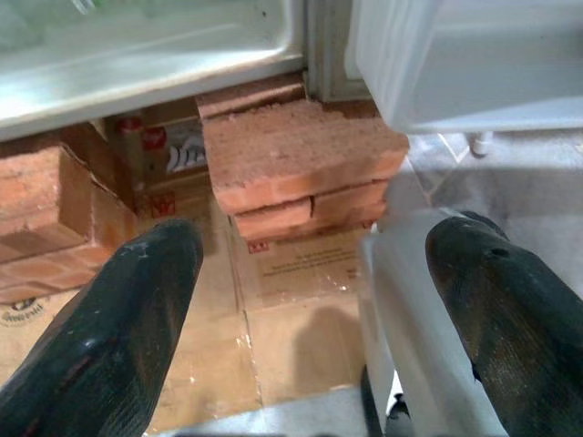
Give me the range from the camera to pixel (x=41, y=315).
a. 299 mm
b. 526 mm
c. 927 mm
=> b
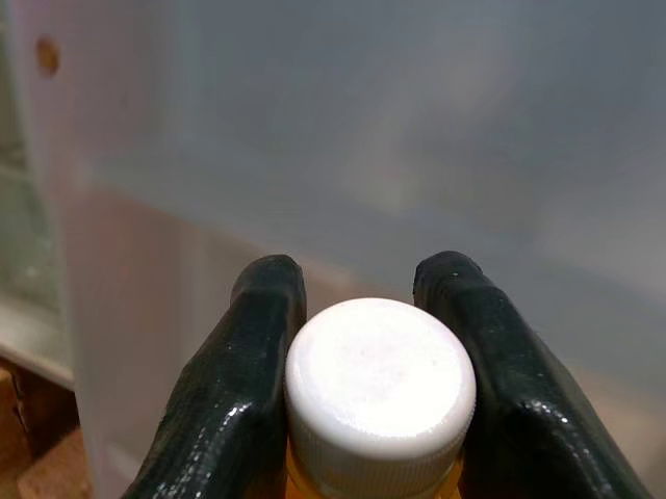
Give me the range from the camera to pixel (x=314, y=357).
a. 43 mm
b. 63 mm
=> b
